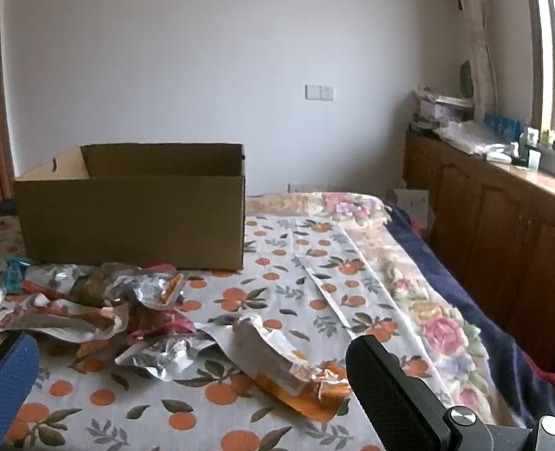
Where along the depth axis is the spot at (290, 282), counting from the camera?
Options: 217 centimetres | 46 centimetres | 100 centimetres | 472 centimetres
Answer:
46 centimetres
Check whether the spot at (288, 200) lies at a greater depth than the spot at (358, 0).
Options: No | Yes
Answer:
No
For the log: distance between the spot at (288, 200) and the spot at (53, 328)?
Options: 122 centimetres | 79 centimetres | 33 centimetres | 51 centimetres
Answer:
122 centimetres
